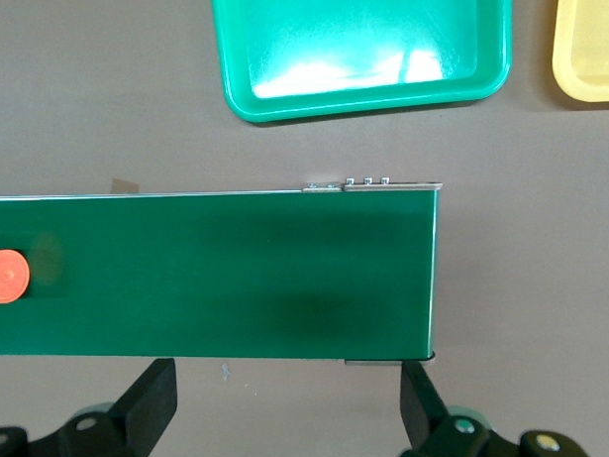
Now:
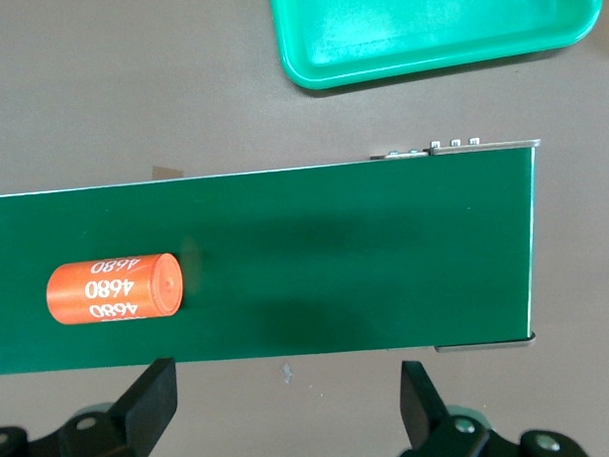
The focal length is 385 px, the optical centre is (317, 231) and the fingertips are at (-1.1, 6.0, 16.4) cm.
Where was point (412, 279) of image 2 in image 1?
[326, 298]
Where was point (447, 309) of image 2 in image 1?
[356, 327]
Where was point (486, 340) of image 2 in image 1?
[389, 357]
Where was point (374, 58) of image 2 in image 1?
[311, 97]
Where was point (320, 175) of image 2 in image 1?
[252, 201]
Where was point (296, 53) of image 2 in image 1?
[238, 89]
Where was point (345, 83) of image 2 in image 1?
[281, 118]
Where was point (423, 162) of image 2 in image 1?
[336, 196]
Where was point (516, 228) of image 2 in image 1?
[419, 260]
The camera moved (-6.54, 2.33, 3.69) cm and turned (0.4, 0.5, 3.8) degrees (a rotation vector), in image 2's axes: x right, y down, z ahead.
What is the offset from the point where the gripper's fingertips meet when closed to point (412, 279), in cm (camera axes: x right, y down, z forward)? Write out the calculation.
In image 1: (326, 298)
Lens distortion: small
With the camera's turn undone = (326, 298) rotated by (-0.4, -0.5, -3.8) degrees = (327, 300)
Shift in x = 327 - 412 = -85 px
Pixels from centre = 327 - 317 = 10 px
Depth = (focal length * move right - pixels from centre * move ahead) / shift = (385 * (-6.54) - 10 * 3.69) / (-85) = (-2517.9 - 36.9) / (-85) = -2554.8 / (-85) = 30.1 cm
Right of the camera = (x - centre x) * depth / focal length = (412 - 317) * 30.1 / 385 = 7.4 cm
Down from the camera = (y - centre y) * depth / focal length = (279 - 231) * 30.1 / 385 = 3.8 cm
From the fingertips = (right, down, depth) - fingertips = (7.4, 3.8, 30.1) - (-1.1, 6.0, 16.4) = (8.5, -2.2, 13.7) cm
Is that point where the fingertips would close? no
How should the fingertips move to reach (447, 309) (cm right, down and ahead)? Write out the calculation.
In image 1: (356, 327)
Lens distortion: small
With the camera's turn undone = (356, 327) rotated by (-0.4, -0.5, -3.8) degrees = (359, 327)
Shift in x = 359 - 447 = -88 px
Pixels from centre = 359 - 317 = 42 px
Depth = (focal length * move right - pixels from centre * move ahead) / shift = (385 * (-6.54) - 42 * 3.69) / (-88) = (-2517.9 - 154.98) / (-88) = -2672.88 / (-88) = 30.4 cm
Right of the camera = (x - centre x) * depth / focal length = (447 - 317) * 30.4 / 385 = 10.3 cm
Down from the camera = (y - centre y) * depth / focal length = (309 - 231) * 30.4 / 385 = 6.2 cm
From the fingertips = (right, down, depth) - fingertips = (10.3, 6.2, 30.4) - (-1.1, 6.0, 16.4) = (11.4, 0.2, 14.0) cm
Is that point where the fingertips would close? no
